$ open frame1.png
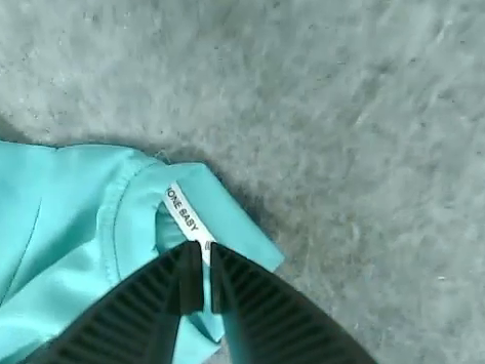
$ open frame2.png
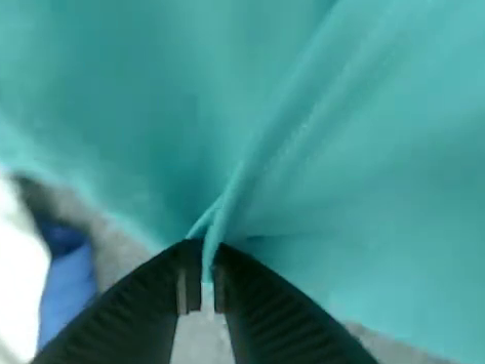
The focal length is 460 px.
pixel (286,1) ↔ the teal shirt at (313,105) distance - 1.0 in
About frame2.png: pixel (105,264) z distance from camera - 5.8 in
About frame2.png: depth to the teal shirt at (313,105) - 4.7 in
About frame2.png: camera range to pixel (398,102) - 4.8 in
